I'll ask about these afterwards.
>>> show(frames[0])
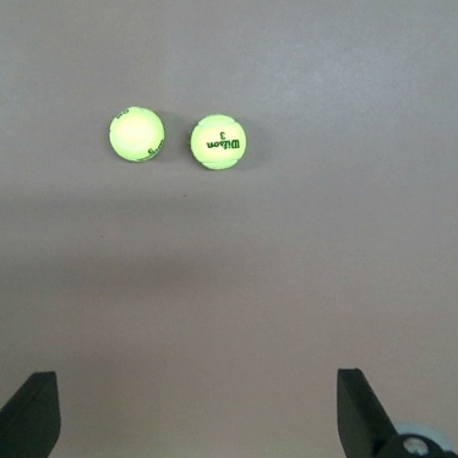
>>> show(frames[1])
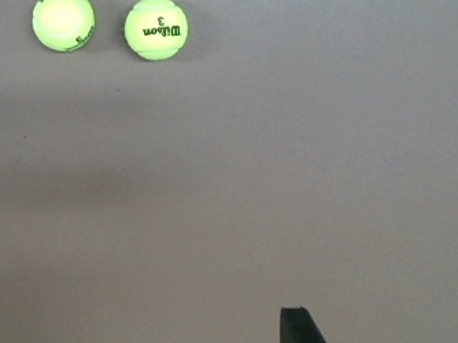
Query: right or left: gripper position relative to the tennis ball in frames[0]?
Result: right
